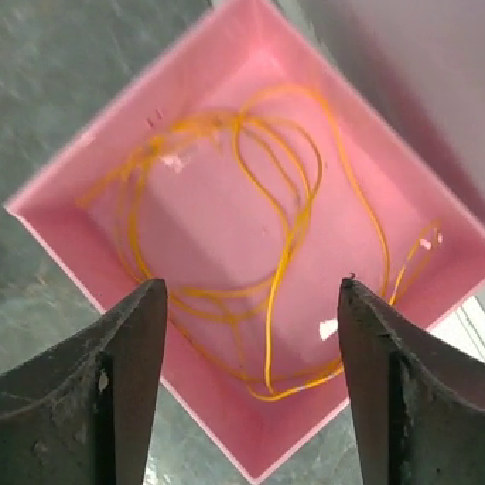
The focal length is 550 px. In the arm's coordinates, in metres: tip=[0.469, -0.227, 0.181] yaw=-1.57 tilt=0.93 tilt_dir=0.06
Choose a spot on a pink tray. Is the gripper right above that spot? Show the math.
Pink tray: at (211, 234)
Where the gripper would land: (272, 274)
Error right in the image ≈ -0.035 m
Error up in the image ≈ 0.023 m
Image right, in the arm's axes = (cos(yaw), sin(yaw)) = (cos(-1.57), sin(-1.57)) = (0.001, -1.000)
Image up, in the arm's axes = (-sin(yaw), cos(yaw)) = (1.000, 0.001)
Move = error right · image right + error up · image up = -0.035 · (0.001, -1.000) + 0.023 · (1.000, 0.001) = (0.023, 0.035) m
New position = tip + move = (0.469, -0.227) + (0.023, 0.035) = (0.492, -0.192) m
Length of the move = √(0.023² + 0.035²) = 0.042 m
Lined up (within 0.02 m)? 0.042 ≥ 0.02, so no
